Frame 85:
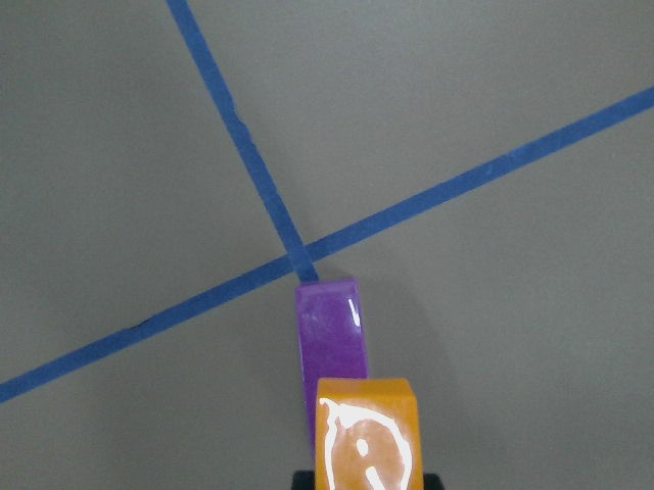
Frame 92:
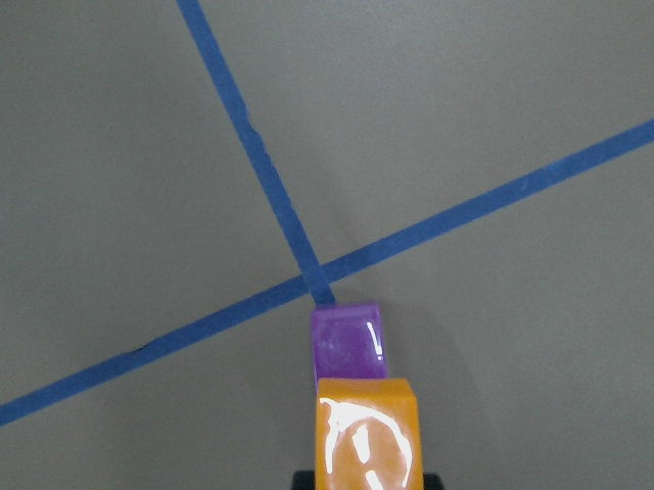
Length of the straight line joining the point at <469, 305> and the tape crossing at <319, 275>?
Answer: The direct distance between the point at <469, 305> and the tape crossing at <319, 275> works out to 2.9 inches.
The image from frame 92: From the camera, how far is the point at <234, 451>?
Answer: The scene depth at the point at <234, 451> is 9.2 inches.
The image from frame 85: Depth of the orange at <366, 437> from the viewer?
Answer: The z-distance from the camera to the orange at <366, 437> is 5.6 inches.
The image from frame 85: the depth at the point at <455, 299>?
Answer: Looking through the camera, the point at <455, 299> is about 9.8 inches away.
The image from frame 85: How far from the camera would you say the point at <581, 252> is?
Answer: The camera sees the point at <581, 252> at a depth of 9.7 inches.
